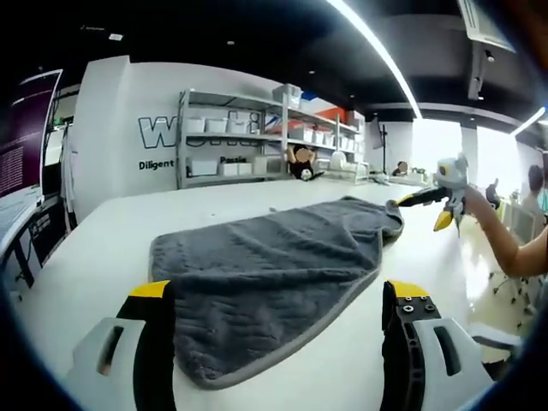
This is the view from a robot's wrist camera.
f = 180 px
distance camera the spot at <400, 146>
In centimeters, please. Approximately 483 cm.
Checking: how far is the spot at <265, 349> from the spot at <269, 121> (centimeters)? Approximately 348 cm.
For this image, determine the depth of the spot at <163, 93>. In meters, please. Estimated at 1.88 m.
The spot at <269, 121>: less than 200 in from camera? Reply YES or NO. YES
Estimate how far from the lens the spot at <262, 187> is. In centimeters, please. 103 cm.
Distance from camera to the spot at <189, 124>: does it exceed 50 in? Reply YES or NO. YES
